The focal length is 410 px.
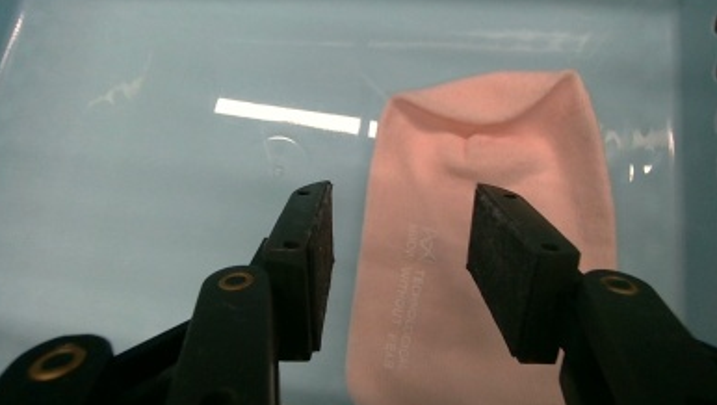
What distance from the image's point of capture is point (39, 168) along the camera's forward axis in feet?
0.545

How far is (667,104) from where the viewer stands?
0.434ft

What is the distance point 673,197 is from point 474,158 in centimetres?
6.7

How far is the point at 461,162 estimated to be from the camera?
122 millimetres

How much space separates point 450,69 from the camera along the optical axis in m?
0.146

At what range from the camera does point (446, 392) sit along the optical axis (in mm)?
120

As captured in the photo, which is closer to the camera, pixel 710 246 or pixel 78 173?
pixel 710 246

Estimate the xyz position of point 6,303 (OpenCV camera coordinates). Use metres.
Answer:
(-0.135, 0.039, 0.158)

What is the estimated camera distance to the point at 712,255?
0.111 meters

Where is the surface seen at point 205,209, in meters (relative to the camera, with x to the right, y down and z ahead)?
(-0.057, 0.002, 0.153)

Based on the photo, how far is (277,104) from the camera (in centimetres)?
15.5

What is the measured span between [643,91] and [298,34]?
127 millimetres

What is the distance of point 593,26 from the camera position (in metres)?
0.141

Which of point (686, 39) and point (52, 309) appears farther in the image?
point (52, 309)

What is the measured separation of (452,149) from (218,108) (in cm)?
9.3

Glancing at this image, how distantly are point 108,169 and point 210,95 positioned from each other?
5.0 cm
